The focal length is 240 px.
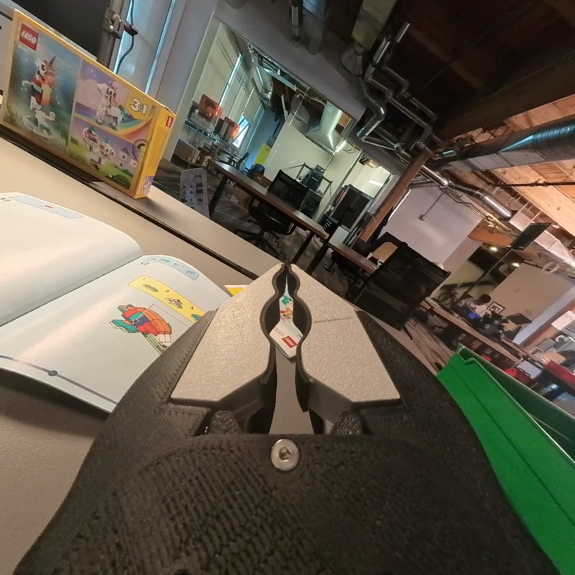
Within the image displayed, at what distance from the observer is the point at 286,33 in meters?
3.875

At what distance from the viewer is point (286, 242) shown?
464.2 centimetres

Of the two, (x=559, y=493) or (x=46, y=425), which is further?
(x=559, y=493)

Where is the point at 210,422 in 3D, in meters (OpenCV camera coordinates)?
(-0.019, 0.034, 0.060)

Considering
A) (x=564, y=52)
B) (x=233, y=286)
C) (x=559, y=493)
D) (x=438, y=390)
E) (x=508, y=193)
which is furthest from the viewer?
(x=508, y=193)

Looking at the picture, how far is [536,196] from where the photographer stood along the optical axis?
452.5 cm

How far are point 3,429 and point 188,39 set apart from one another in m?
5.776

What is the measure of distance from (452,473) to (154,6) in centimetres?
565.0

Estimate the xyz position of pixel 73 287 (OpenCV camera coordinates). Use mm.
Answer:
(-161, 0, 182)

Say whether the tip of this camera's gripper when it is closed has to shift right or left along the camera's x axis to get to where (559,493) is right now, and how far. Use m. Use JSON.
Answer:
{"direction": "right", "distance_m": 0.166}

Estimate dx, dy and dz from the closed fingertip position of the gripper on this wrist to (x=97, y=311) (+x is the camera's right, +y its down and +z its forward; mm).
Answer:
(-128, 30, 9)

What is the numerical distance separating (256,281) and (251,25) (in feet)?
18.589

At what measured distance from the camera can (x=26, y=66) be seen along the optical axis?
0.317 meters

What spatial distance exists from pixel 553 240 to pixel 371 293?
5.706m

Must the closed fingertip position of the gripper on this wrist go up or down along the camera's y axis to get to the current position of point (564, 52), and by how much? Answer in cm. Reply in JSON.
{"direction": "up", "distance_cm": 219.1}

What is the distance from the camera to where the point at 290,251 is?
163.98 inches

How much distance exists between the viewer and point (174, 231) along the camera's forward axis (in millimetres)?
368

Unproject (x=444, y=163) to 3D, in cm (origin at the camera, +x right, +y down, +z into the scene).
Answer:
(279.3, -220.6, 429.8)

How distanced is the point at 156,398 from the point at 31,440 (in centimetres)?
9.4

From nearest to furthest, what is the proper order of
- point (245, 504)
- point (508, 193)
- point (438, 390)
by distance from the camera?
1. point (245, 504)
2. point (438, 390)
3. point (508, 193)

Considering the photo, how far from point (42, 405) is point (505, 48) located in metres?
4.710

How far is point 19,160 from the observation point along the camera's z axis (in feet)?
0.961

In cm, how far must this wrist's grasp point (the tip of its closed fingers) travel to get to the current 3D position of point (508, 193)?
679.5

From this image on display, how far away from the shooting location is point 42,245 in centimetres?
18.4

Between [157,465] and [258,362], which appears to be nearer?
[157,465]

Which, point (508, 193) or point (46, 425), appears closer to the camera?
point (46, 425)

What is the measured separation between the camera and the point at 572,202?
4.531 metres
